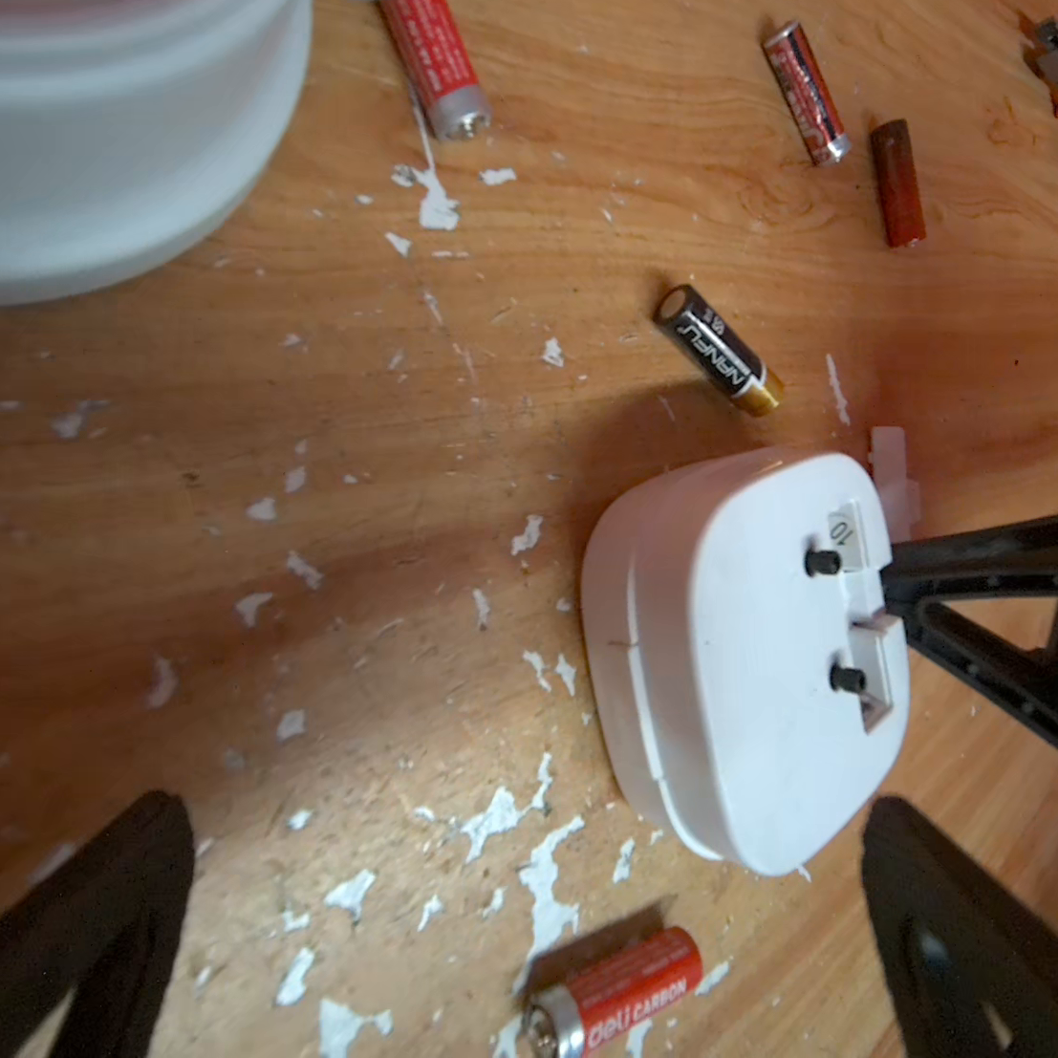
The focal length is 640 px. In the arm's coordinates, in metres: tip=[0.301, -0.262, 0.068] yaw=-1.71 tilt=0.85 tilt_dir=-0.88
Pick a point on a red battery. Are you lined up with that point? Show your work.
Red battery: pixel (584, 1012)
Going straight down, the gripper lands at: (395, 746)
Offset right in the picture: about 0.043 m
Offset up in the picture: about -0.060 m
Picture right, in the arm's axes = (cos(yaw), sin(yaw)) = (cos(-1.71), sin(-1.71)) = (-0.139, -0.990)
Picture up, in the arm's axes = (-sin(yaw), cos(yaw)) = (0.990, -0.139)
Move = offset right * picture right + offset up * picture up = 0.043 * (-0.139, -0.990) + (-0.060) * (0.990, -0.139) = (-0.065, -0.034) m
Goal = tip + move = (0.301, -0.262) + (-0.065, -0.034) = (0.236, -0.296) m
Distance to move = sqrt((-0.065)^2 + (-0.034)^2) = 0.073 m
Lined up (within 0.02 m)? 0.073 >= 0.02, so no
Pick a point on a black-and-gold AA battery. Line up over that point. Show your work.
Black-and-gold AA battery: pixel (693, 323)
Going straight down, the gripper lands at: (395, 746)
Offset right in the picture: about 0.081 m
Offset up in the picture: about 0.098 m
Picture right, in the arm's axes = (cos(yaw), sin(yaw)) = (cos(-1.71), sin(-1.71)) = (-0.139, -0.990)
Picture up, in the arm's axes = (-sin(yaw), cos(yaw)) = (0.990, -0.139)
Move = offset right * picture right + offset up * picture up = 0.081 * (-0.139, -0.990) + 0.098 * (0.990, -0.139) = (0.086, -0.094) m
Goal = tip + move = (0.301, -0.262) + (0.086, -0.094) = (0.387, -0.356) m
Distance to move = sqrt(0.086^2 + (-0.094)^2) = 0.127 m
Lined up before moving (within 0.02 m)? 0.127 >= 0.02, so no
